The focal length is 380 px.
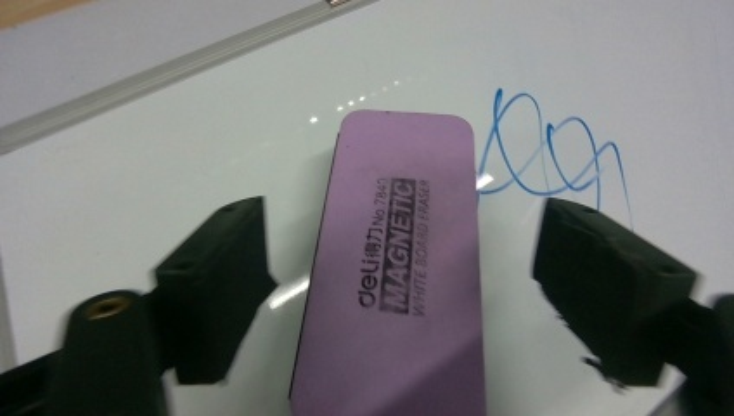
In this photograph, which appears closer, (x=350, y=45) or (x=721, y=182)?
(x=721, y=182)

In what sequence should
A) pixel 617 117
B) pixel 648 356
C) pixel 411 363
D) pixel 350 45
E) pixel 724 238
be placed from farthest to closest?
1. pixel 350 45
2. pixel 617 117
3. pixel 724 238
4. pixel 411 363
5. pixel 648 356

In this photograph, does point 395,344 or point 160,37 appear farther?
point 160,37

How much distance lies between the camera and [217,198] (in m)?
0.16

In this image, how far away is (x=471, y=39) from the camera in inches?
8.29

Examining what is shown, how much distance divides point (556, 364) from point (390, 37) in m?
0.18

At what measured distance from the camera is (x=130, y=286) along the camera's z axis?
0.14 metres

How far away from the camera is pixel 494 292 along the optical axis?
0.453 ft

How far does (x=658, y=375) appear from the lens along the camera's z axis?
0.228ft

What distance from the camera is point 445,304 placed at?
10.2 centimetres

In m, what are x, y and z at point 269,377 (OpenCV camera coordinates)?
(-0.033, 0.056, 0.125)

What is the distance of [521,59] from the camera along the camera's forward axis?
7.92 inches

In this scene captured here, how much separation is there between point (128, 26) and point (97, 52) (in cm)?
2.7

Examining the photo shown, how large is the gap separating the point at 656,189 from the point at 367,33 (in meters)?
0.16

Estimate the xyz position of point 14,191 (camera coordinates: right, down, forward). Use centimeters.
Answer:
(-15.6, -0.7, 16.5)

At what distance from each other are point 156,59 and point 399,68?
144mm

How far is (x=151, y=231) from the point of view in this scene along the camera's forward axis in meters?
0.15

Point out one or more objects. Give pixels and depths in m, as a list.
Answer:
- purple eraser (393,260): 0.109 m
